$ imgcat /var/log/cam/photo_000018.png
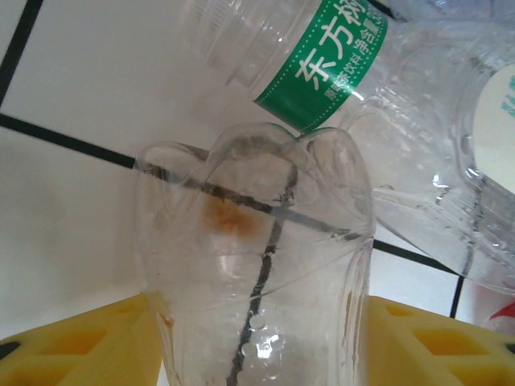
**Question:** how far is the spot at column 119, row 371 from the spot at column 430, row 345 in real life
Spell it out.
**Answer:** seven centimetres

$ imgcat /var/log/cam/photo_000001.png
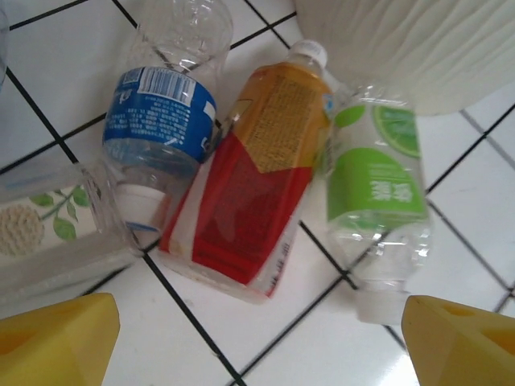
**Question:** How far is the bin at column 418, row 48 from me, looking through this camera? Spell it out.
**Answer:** twenty-two centimetres

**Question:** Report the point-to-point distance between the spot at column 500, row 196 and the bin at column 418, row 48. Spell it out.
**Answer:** sixteen centimetres

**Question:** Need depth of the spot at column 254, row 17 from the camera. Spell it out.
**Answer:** twenty-nine centimetres

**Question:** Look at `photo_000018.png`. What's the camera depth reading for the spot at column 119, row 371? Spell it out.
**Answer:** six centimetres

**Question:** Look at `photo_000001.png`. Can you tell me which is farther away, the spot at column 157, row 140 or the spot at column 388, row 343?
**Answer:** the spot at column 388, row 343

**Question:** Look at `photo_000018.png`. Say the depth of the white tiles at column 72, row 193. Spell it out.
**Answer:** ten centimetres

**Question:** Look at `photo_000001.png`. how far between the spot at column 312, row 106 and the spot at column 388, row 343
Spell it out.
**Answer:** seventeen centimetres

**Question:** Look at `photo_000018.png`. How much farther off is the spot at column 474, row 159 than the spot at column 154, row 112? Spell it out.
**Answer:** five centimetres

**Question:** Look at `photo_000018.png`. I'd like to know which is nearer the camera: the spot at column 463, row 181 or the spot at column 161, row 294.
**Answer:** the spot at column 161, row 294

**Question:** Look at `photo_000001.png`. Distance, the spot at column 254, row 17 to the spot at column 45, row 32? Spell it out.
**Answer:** seventeen centimetres

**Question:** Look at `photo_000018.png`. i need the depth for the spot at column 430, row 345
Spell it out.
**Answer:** seven centimetres

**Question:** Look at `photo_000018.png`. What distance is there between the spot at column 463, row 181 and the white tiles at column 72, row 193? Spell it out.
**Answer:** seventeen centimetres

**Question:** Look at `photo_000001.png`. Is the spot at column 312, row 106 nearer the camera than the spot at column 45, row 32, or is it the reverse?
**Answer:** the spot at column 312, row 106

